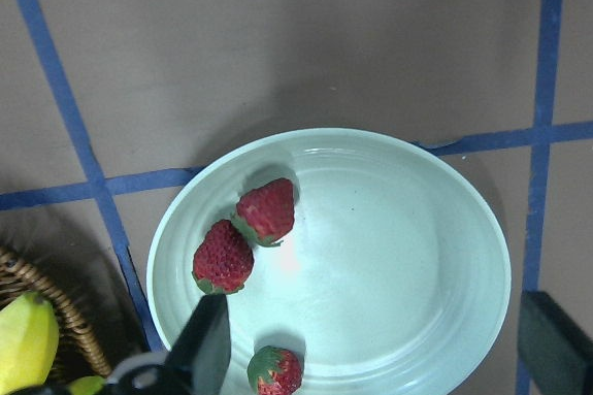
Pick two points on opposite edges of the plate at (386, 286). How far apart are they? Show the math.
True span ≈ 19.2 cm
Edge pixels: (147, 278), (509, 278)
Span in pixels = 509 − 147 = 362 px
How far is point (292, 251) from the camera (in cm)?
27.2
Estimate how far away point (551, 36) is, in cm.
23.1
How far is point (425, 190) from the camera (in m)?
0.250
